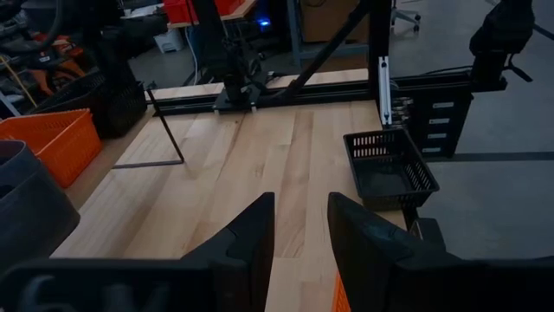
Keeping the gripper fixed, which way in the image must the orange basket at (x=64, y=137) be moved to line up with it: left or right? Right
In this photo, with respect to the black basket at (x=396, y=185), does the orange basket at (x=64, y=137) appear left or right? Left
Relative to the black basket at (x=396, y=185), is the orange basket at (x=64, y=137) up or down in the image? Up
